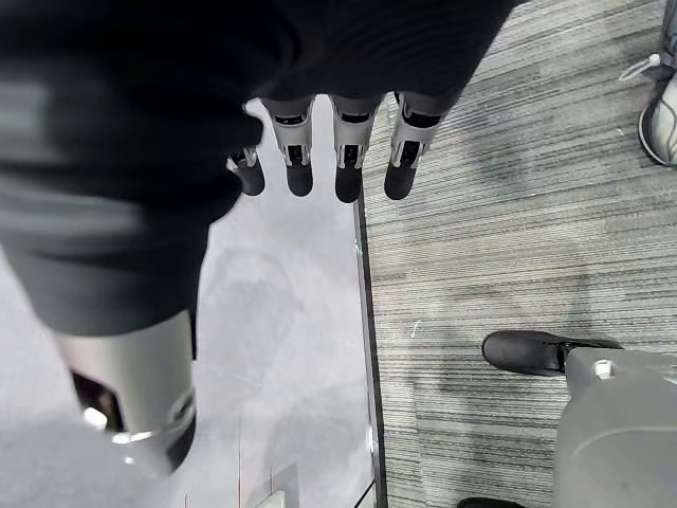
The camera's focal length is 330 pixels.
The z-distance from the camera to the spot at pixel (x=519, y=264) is 612 millimetres.
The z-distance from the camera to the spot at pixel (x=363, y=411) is 591 millimetres.
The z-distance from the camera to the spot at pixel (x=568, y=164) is 588 millimetres.
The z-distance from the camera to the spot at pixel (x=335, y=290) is 535 millimetres.
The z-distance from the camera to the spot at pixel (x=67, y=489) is 192 millimetres.
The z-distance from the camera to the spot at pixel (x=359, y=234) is 651 millimetres.
